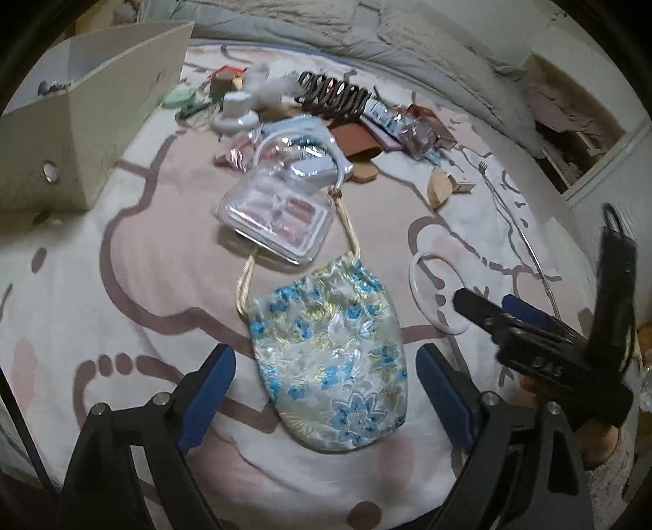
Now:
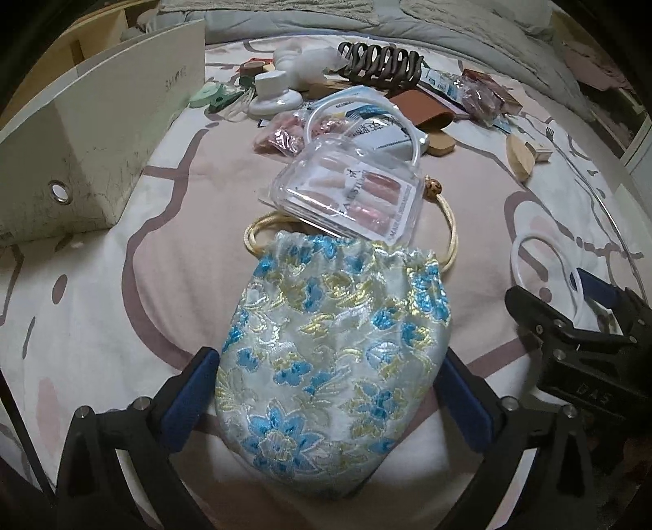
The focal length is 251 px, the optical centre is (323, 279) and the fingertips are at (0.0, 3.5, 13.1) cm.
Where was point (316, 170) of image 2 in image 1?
[253, 193]
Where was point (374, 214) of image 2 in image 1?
[292, 231]
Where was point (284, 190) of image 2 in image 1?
[227, 208]
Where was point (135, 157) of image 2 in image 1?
[113, 149]
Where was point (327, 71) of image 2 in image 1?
[285, 95]
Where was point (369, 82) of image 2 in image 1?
[319, 109]
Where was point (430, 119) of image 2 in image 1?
[360, 151]
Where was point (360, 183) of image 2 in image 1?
[284, 206]
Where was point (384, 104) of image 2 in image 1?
[323, 137]
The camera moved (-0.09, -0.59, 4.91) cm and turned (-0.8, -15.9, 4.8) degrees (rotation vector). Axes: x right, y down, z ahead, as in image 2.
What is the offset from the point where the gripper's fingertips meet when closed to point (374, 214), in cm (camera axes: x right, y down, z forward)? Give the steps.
Same point in image 1: (292, 231)
Lens distortion: too large to triangulate
Depth by eye ≈ 12.5 cm
Right of the camera ≈ 2.6 cm
Down from the camera ≈ -3.4 cm
Offset = (right, down, depth) − fingertips = (2.6, -3.4, 12.5) − (0.0, 3.5, 13.1) = (2.6, -6.9, -0.6) cm
Is that point where the fingertips would close? no
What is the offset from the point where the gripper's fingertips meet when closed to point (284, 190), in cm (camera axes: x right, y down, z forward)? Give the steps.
Same point in image 1: (227, 208)
Lens distortion: too large to triangulate
Depth by eye ≈ 12.3 cm
Right of the camera ≈ -2.0 cm
Down from the camera ≈ -4.6 cm
Offset = (right, down, depth) − fingertips = (-2.0, -4.6, 12.3) − (0.0, 3.5, 13.1) = (-2.0, -8.1, -0.8) cm
Is that point where the fingertips would close? no
